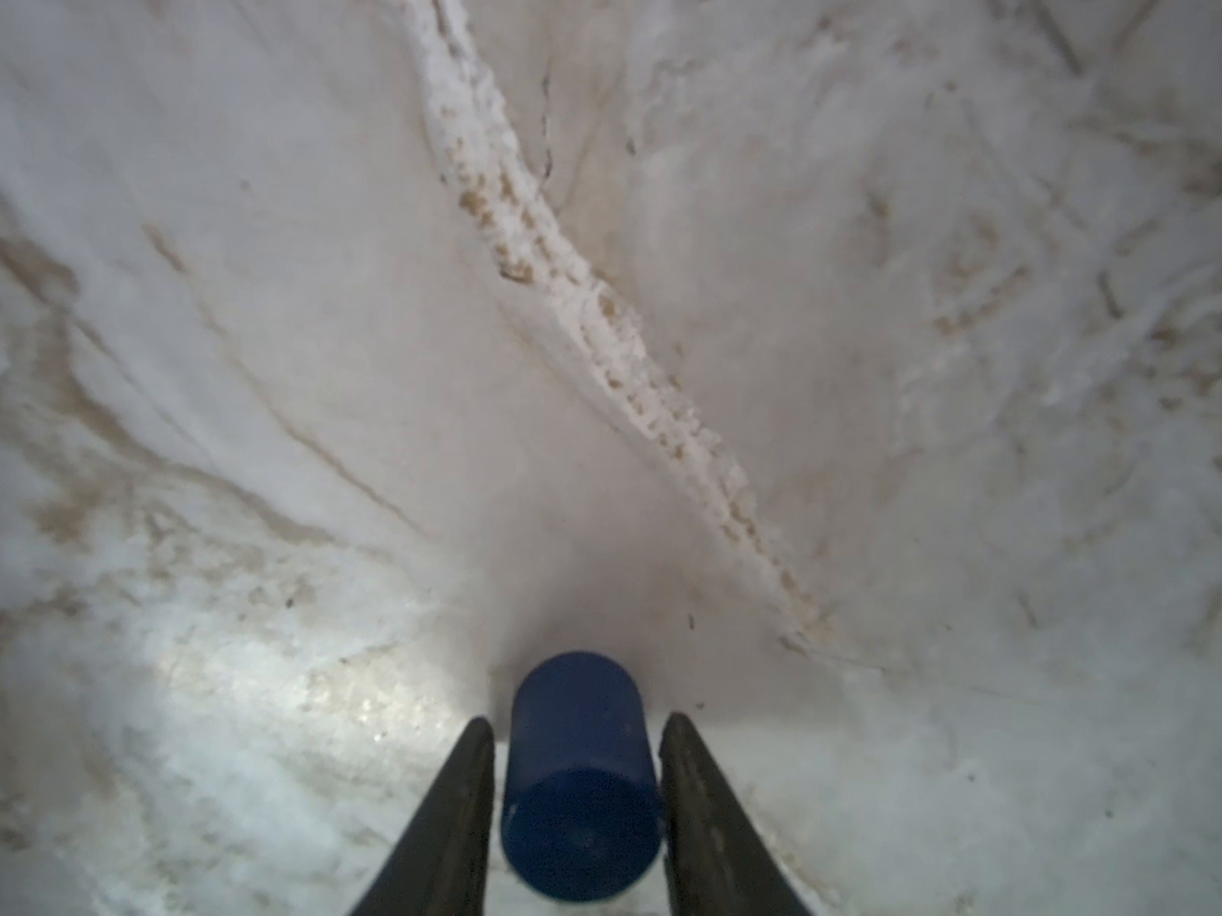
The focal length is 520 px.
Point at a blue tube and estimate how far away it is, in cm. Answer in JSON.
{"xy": [583, 807], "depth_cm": 7.7}
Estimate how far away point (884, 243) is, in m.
0.085
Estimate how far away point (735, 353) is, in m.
0.088
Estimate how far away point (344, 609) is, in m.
0.095
